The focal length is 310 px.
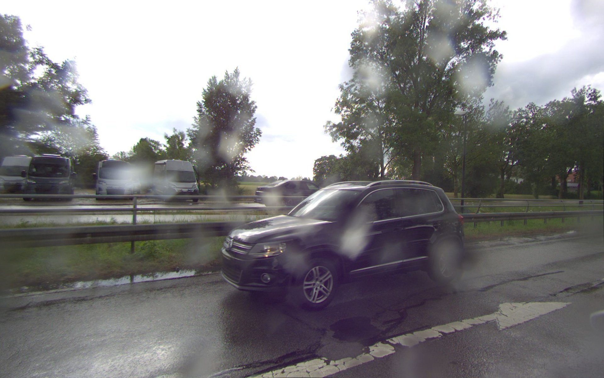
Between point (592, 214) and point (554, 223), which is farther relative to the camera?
point (592, 214)

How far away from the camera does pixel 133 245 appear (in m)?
7.19

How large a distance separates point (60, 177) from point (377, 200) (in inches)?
736

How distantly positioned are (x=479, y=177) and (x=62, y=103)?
46.5 meters

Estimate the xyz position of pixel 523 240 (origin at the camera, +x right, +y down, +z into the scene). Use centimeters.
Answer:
(695, 148, 982)

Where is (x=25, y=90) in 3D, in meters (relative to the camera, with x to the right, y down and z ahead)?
(-12.88, -4.48, 14.33)

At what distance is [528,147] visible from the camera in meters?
44.1

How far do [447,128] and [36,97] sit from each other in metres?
37.5

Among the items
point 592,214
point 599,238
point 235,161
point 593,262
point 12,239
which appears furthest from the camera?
point 235,161

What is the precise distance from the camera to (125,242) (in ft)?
23.0

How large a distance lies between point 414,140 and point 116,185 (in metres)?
25.8

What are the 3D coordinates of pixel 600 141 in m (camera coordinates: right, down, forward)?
(33.31, -5.34, 34.83)

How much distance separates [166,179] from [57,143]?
145 feet

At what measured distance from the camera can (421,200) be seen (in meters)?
5.44

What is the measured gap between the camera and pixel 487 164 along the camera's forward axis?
144ft

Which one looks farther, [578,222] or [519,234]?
[578,222]

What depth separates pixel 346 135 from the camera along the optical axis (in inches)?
1149

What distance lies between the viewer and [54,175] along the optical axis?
17244 mm

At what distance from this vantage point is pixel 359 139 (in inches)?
1140

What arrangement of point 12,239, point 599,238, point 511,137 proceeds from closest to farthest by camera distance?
point 12,239, point 599,238, point 511,137

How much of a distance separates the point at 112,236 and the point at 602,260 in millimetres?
10365

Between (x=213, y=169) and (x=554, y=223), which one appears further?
(x=213, y=169)

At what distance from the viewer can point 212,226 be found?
6732 millimetres
